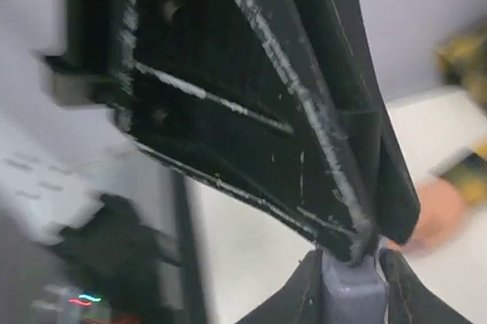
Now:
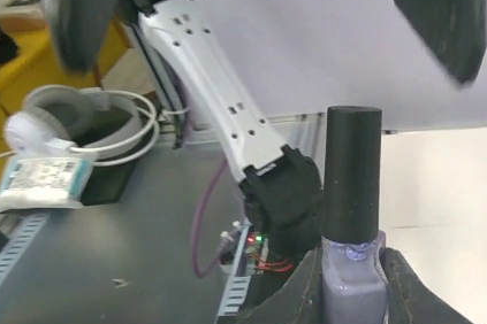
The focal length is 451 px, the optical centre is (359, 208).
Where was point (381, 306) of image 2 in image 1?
moved
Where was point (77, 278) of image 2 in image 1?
out of view
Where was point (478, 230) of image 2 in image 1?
hidden
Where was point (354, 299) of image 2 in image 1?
moved
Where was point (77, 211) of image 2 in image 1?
out of view
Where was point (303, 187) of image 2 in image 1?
[125, 231]
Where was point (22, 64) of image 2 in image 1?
out of view
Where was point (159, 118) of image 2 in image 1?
out of view
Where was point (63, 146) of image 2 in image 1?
out of view
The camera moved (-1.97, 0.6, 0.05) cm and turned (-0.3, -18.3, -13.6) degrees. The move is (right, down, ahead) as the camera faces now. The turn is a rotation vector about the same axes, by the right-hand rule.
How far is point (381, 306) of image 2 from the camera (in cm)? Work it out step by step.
In image 1: it moved, so can't triangulate
Depth ~ 11.5 cm
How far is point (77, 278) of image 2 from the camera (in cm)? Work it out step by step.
In image 1: out of view, so can't triangulate
Depth ~ 60.6 cm
